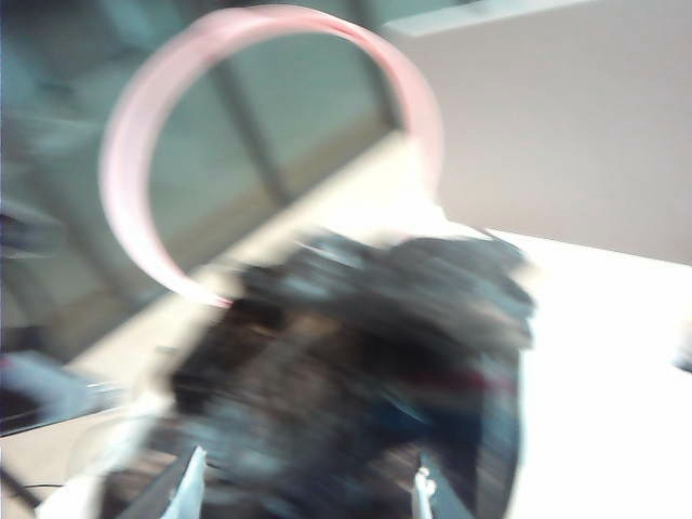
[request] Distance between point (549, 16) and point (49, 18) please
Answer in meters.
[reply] 2.545 m.
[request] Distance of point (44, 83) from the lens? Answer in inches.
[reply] 91.5 in.
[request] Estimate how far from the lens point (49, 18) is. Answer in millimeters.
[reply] 2280 mm.
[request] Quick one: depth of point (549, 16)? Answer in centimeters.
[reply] 50.8 cm.
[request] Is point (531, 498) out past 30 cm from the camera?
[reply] Yep.
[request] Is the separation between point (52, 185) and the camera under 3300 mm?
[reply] Yep.
